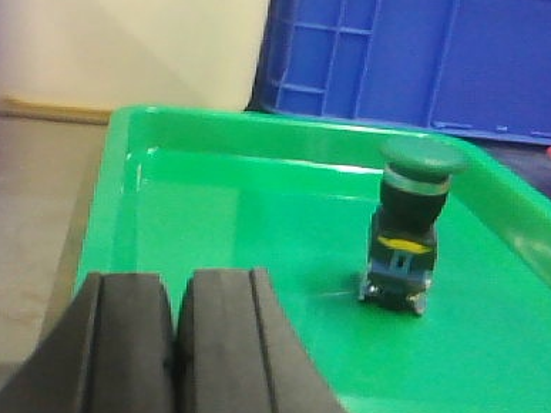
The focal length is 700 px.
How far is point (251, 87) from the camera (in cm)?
61.0
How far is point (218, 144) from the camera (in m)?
0.507
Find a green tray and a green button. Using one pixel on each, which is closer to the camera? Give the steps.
Green tray: at (234, 257), depth ≈ 36.2 cm
Green button: at (410, 228), depth ≈ 31.3 cm
Compare the depths: 31.3 < 36.2
Answer: green button
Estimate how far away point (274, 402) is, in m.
0.078
